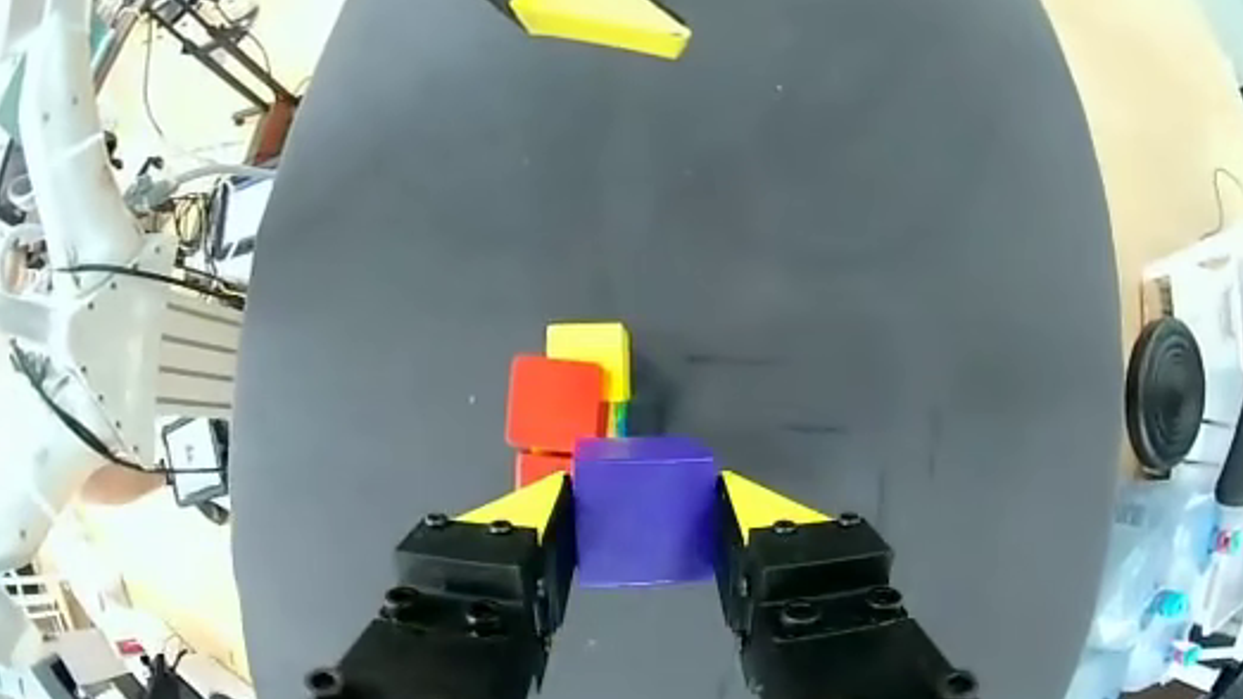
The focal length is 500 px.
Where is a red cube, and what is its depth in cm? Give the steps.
Location: (554, 395)
Endpoints: (553, 450), (561, 360)
Apparent size = sqrt((561 - 553)^2 + (450 - 360)^2) = 90 px
Actual size: about 2.9 cm
Distance from the camera = focal length * actual size / apparent size = 500 * 2.9 / 90 = 16.1 cm
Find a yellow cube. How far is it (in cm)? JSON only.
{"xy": [602, 343], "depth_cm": 19.1}
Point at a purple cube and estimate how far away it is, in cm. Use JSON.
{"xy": [642, 490], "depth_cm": 9.1}
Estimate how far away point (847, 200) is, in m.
0.289
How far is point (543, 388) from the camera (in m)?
0.157
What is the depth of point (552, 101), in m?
0.312
